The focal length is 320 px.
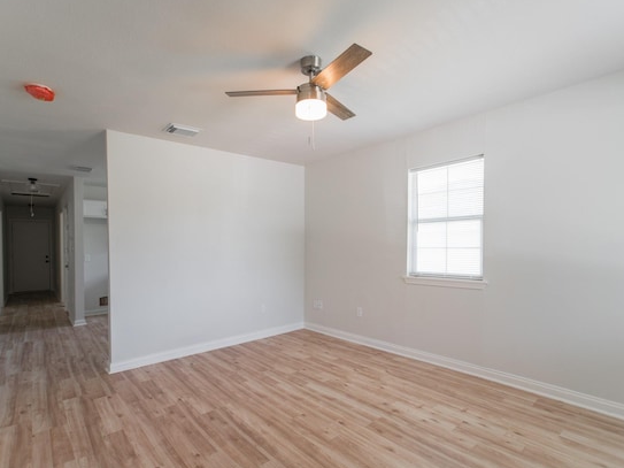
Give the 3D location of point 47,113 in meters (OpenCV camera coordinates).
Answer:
(-2.42, -1.10, 2.90)

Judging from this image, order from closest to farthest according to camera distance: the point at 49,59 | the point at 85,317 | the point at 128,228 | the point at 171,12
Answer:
the point at 171,12
the point at 49,59
the point at 128,228
the point at 85,317

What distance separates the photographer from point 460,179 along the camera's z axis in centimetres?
354

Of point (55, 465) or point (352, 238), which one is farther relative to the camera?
point (352, 238)

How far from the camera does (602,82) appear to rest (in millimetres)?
2625

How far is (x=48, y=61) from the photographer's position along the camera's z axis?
2.09 m

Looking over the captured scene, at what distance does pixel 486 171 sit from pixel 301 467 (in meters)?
3.00

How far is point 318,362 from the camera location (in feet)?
12.3

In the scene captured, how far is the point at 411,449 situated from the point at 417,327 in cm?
176

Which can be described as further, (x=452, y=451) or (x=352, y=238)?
(x=352, y=238)

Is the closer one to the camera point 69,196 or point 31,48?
point 31,48

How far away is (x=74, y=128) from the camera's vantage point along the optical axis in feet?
10.8

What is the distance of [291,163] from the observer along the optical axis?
518 cm

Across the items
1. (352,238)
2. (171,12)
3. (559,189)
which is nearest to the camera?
(171,12)

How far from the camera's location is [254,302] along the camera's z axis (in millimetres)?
4735

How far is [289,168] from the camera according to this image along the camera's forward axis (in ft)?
17.0

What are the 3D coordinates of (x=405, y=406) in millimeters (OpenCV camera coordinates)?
(770, 1434, 2739)

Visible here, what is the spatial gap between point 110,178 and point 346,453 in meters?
3.45

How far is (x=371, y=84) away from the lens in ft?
8.43

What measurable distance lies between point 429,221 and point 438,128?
104 centimetres

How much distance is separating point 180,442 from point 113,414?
78 cm

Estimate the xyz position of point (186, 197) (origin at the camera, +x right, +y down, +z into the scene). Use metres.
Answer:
(-1.59, -0.47, 4.07)

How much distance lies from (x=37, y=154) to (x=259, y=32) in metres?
4.05
